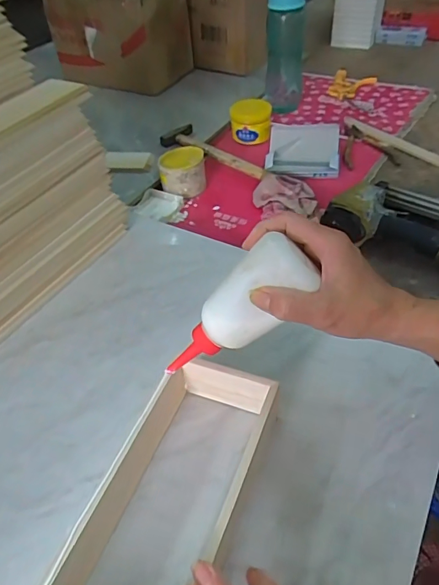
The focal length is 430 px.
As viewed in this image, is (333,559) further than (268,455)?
No

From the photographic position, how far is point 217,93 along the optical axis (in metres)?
1.022

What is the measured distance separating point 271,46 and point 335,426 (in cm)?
77.1

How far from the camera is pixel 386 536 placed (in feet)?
1.157

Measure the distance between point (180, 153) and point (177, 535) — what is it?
560 mm

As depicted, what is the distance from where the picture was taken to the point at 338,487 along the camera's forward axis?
38.1 centimetres

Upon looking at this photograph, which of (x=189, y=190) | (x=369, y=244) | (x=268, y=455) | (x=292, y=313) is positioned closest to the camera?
(x=292, y=313)

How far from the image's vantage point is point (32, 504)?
0.386 m

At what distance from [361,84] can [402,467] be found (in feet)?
2.864

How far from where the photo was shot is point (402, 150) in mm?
774

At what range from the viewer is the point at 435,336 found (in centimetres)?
33.2

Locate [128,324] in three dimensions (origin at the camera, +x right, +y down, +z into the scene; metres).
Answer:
(-0.109, 0.038, 0.519)

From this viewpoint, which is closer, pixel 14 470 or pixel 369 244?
pixel 14 470

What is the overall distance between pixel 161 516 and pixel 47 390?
7.20 inches

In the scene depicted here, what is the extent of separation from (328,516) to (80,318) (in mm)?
340

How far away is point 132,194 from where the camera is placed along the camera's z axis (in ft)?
2.398

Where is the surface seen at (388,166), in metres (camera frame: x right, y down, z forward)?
(0.292, -0.219, 0.749)

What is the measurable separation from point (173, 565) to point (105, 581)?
0.053 meters

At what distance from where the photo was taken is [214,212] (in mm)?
706

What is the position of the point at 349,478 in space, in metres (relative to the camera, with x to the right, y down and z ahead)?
(0.113, 0.162, 0.384)

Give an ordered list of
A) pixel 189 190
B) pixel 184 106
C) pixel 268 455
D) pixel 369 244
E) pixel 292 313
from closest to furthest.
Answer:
pixel 292 313 → pixel 268 455 → pixel 369 244 → pixel 189 190 → pixel 184 106

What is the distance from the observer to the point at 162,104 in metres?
0.933

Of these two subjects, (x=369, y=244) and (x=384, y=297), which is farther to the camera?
(x=369, y=244)
